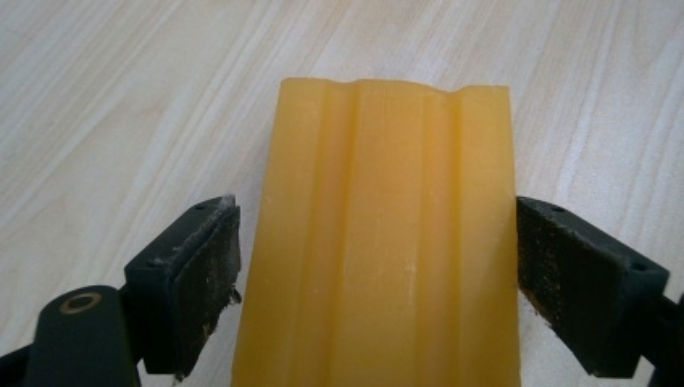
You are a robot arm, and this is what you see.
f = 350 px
Camera-to-surface at (641,349) range?
Options: 6 cm | 13 cm | 28 cm | 3 cm
6 cm
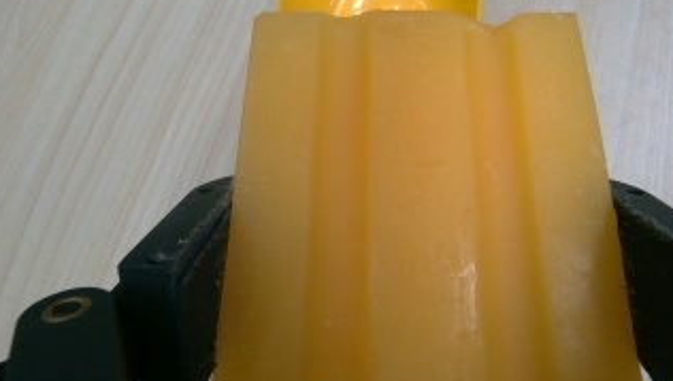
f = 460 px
Camera-to-surface at (237,50) range?
Options: 24 cm | 75 cm | 131 cm | 43 cm
24 cm
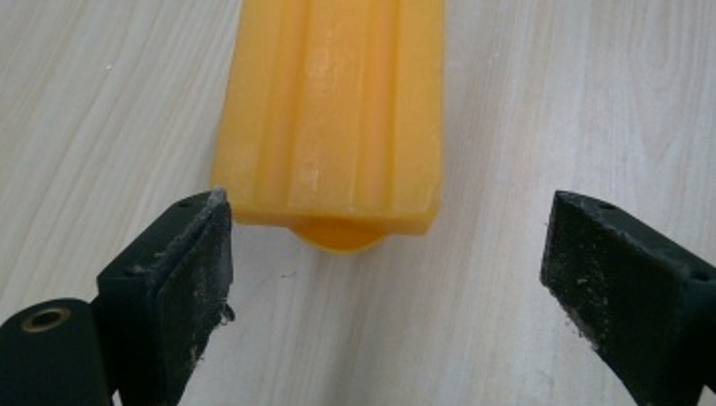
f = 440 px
Camera-to-surface at (702,300) range?
Options: 4 cm | 6 cm
6 cm
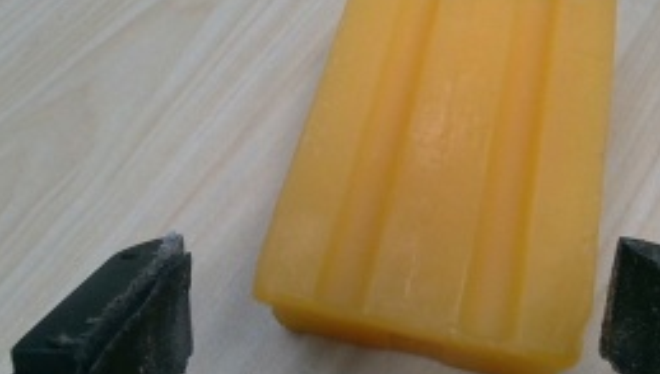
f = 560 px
Camera-to-surface at (607,232) range?
Options: 15 cm | 8 cm
15 cm
